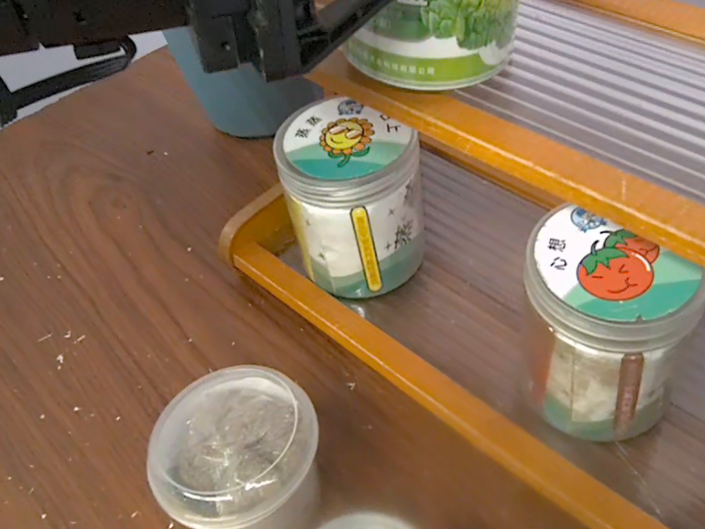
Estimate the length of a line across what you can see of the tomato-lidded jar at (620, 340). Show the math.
Actual size ≈ 7.3 cm
Edges: (527, 303), (674, 362)
Apparent size = √((674 - 527)² + (362 - 303)²) = 158 px
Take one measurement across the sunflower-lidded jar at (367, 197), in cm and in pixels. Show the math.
Actual size ≈ 8.3 cm
Edges: (285, 202), (421, 194)
Apparent size = √((421 - 285)² + (202 - 194)²) = 136 px
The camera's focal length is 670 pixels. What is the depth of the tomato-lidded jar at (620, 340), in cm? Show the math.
Depth = focal length × actual size / apparent size = 670 × 7.3 / 158 = 31.0 cm
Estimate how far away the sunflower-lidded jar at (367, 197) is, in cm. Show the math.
Depth = focal length × actual size / apparent size = 670 × 8.3 / 136 = 40.9 cm
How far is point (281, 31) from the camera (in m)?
0.238
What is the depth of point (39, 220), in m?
0.556
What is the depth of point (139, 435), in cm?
41.1
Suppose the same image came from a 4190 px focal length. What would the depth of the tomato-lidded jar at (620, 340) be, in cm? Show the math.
Depth = focal length × actual size / apparent size = 4190 × 7.3 / 158 = 193.6 cm
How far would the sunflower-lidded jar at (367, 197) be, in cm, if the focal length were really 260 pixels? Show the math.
Depth = focal length × actual size / apparent size = 260 × 8.3 / 136 = 15.9 cm
